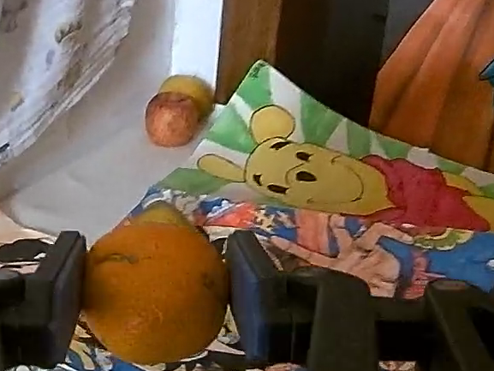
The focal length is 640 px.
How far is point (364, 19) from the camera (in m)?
0.936
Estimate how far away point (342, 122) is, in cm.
79.1
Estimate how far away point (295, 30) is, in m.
0.854
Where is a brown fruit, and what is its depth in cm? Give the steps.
Pixel: (157, 289)
Edge pixels: (147, 364), (163, 224)
Apparent size = √((163 - 147)² + (364 - 224)²) = 141 px
Physical size ≈ 3.3 cm
Distance = focal length × physical size / apparent size = 640 × 3.3 / 141 = 15.0 cm
